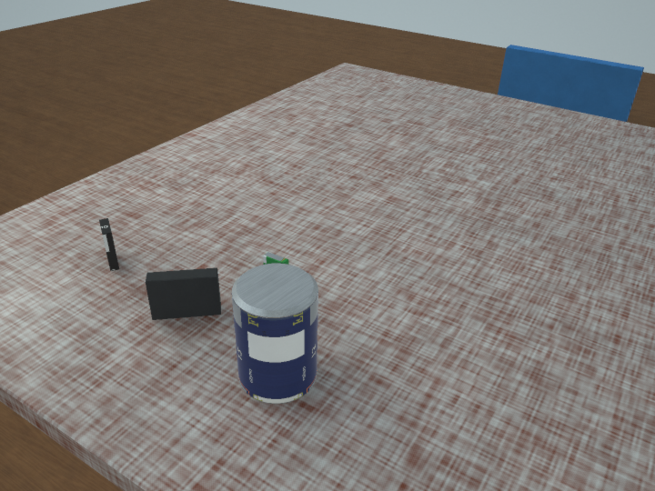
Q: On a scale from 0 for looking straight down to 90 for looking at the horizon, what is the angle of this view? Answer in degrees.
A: 56
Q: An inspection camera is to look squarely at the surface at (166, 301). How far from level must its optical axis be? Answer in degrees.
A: 0
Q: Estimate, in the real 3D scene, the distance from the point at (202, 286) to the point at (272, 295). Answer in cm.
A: 15
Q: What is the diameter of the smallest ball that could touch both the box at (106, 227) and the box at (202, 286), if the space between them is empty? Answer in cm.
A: 9
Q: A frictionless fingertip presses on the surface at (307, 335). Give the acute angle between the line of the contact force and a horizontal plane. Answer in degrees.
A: 0
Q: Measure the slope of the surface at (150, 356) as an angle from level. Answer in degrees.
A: 0
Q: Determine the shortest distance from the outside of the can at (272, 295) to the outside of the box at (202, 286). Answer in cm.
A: 7
